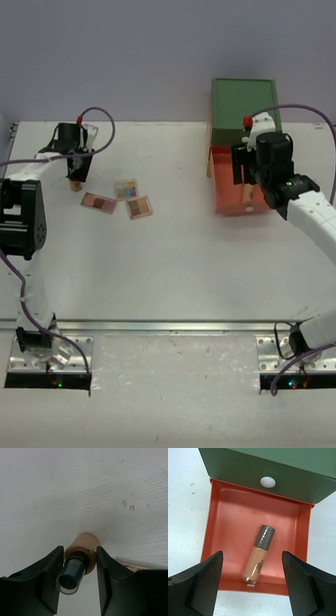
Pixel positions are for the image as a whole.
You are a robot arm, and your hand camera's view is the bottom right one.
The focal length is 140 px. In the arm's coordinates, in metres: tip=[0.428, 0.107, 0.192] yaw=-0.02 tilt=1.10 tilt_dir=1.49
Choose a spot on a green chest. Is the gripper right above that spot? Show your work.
Green chest: at (279, 466)
Spot straight below the gripper: (245, 561)
Offset right in the image ~ 0.034 m
Offset up in the image ~ 0.106 m
Image right, in the arm's axes = (cos(yaw), sin(yaw)) = (cos(-0.02), sin(-0.02)) = (1.000, -0.020)
Image up, in the arm's axes = (-sin(yaw), cos(yaw)) = (0.020, 1.000)
Move = offset right * image right + offset up * image up = 0.034 * (1.000, -0.020) + 0.106 * (0.020, 1.000) = (0.036, 0.105) m
Target = tip + move = (0.428, 0.107) + (0.036, 0.105) = (0.464, 0.212) m
Distance to move = sqrt(0.036**2 + 0.105**2) = 0.111 m
Lined up (within 0.02 m)? 0.111 >= 0.02, so no
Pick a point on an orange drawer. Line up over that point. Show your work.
Orange drawer: at (228, 517)
Spot straight below the gripper: (245, 561)
Offset right in the image ~ -0.038 m
Offset up in the image ~ 0.090 m
Image right, in the arm's axes = (cos(yaw), sin(yaw)) = (cos(-0.02), sin(-0.02)) = (1.000, -0.020)
Image up, in the arm's axes = (-sin(yaw), cos(yaw)) = (0.020, 1.000)
Move = offset right * image right + offset up * image up = -0.038 * (1.000, -0.020) + 0.090 * (0.020, 1.000) = (-0.036, 0.091) m
Target = tip + move = (0.428, 0.107) + (-0.036, 0.091) = (0.392, 0.198) m
Distance to move = sqrt((-0.036)**2 + 0.091**2) = 0.098 m
Lined up to begin with (within 0.02 m)? 0.098 >= 0.02, so no
